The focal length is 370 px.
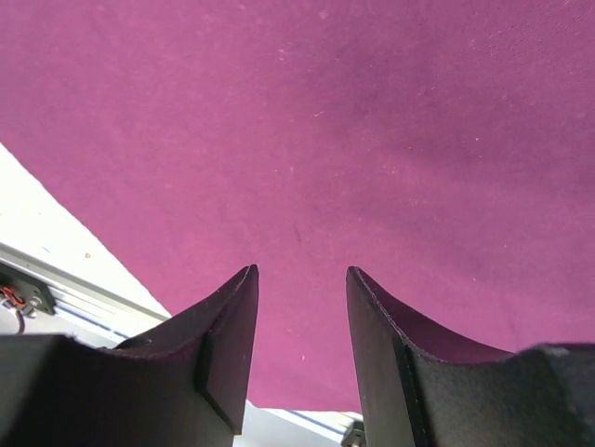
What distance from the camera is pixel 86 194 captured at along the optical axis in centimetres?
29.6

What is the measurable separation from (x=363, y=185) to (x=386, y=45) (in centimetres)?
7.3

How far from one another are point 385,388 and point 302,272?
189 millimetres

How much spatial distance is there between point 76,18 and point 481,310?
29.1 cm

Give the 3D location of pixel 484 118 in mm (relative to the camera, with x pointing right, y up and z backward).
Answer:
(79, 48, -159)

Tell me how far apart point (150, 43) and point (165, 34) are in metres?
0.012

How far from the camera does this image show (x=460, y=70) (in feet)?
0.492

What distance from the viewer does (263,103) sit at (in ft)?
0.627

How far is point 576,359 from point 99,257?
1.333ft

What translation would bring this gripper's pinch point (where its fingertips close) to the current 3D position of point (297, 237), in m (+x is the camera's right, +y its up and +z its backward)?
(-0.003, 0.013, -0.097)

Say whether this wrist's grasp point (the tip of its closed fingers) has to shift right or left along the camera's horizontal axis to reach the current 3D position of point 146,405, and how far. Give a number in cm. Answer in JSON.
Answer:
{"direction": "left", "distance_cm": 2.2}

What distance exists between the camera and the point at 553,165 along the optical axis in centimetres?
16.2

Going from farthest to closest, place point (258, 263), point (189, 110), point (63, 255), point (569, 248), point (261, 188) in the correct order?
point (63, 255), point (258, 263), point (261, 188), point (189, 110), point (569, 248)

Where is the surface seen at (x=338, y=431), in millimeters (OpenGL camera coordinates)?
(40, -240, -432)

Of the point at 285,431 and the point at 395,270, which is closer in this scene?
the point at 395,270

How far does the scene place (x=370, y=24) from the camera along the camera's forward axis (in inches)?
5.92

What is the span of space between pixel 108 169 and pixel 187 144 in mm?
82

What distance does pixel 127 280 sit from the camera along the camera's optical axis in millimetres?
377

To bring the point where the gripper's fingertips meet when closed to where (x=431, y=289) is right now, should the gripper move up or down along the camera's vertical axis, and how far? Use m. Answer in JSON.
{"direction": "down", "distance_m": 0.021}

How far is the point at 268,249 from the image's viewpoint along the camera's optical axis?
264mm

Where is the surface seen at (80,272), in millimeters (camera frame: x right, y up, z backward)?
(-251, -48, -405)

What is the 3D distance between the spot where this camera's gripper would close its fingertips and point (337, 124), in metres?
0.081

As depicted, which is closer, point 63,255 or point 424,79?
point 424,79

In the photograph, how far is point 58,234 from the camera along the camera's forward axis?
0.365 meters

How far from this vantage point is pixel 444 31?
143mm

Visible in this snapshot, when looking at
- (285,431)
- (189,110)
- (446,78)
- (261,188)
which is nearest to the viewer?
(446,78)

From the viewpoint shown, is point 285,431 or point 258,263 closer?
point 258,263
